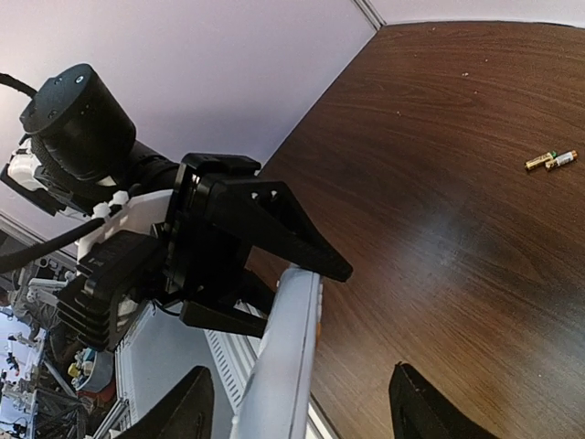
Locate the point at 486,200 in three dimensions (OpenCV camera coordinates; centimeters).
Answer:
(22.5, -2.0, 32.0)

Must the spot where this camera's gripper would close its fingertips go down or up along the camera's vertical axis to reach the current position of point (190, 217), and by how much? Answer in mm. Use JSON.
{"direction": "up", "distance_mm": 55}

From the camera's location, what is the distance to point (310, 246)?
15.6cm

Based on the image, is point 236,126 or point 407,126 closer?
point 407,126

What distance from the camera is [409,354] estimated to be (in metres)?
0.298

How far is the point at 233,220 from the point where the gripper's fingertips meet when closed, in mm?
84

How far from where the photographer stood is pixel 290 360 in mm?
96

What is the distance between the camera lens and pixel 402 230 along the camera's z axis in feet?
1.266

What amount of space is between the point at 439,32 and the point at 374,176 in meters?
0.386

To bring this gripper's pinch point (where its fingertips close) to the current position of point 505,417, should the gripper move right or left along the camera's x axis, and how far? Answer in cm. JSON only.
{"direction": "right", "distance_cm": 18.9}

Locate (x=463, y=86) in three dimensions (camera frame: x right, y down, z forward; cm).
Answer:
(27.2, -21.4, 42.5)

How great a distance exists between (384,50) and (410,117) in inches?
11.13

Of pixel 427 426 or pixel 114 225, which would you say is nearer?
pixel 427 426

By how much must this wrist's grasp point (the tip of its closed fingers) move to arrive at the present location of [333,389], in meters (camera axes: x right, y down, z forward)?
(0.042, 0.153, 0.244)

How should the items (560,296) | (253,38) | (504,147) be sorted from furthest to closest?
(253,38) → (504,147) → (560,296)

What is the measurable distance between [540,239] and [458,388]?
17.4 cm

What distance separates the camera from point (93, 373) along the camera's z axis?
137.0 centimetres

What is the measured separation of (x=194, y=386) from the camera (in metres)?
0.077

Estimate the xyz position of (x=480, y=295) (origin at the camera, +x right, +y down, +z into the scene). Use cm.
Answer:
(19.1, 8.1, 27.7)

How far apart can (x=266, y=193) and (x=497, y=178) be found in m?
0.301

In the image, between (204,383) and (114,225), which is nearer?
(204,383)

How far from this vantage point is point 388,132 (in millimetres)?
497

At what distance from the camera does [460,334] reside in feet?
0.892

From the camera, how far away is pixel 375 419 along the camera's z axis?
11.06 inches

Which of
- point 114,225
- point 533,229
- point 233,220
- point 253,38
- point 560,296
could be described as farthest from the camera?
point 253,38

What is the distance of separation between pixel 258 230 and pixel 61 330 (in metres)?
3.587

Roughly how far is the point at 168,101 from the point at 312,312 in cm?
65.3
